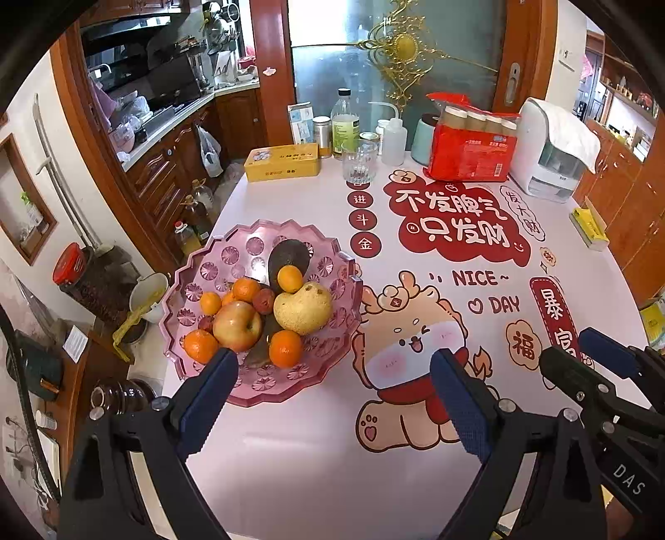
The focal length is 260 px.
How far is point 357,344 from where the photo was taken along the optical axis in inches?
13.30

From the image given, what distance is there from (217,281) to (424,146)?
0.586m

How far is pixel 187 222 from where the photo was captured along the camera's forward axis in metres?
1.342

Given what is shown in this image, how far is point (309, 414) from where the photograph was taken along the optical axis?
0.284 metres

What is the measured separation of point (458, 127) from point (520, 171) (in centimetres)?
28.2

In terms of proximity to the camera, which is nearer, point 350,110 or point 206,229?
point 350,110

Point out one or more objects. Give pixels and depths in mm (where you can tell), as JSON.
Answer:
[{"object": "white appliance", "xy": [553, 154]}, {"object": "red-yellow apple", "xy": [237, 327], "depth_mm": 288}, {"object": "yellow box", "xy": [589, 225]}, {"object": "pink scalloped glass bowl", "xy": [333, 362]}, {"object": "yellow tin", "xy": [283, 163], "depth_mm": 550}, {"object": "printed tablecloth", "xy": [416, 478], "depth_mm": 228}]

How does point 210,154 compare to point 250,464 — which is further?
point 210,154

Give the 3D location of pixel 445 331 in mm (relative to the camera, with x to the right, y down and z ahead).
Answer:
(167, 72, 343)

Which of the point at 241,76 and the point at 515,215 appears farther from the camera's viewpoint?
the point at 241,76

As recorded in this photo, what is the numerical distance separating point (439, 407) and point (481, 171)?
0.584 m

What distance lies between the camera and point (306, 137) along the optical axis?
0.621m

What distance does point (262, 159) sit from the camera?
56.0 centimetres

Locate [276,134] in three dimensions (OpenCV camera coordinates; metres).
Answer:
(-0.157, -0.425, 0.641)

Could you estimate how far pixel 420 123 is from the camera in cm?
54.2

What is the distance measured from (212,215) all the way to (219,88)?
1226 millimetres

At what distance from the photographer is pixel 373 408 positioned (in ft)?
0.940

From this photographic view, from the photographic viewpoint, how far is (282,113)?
589 mm
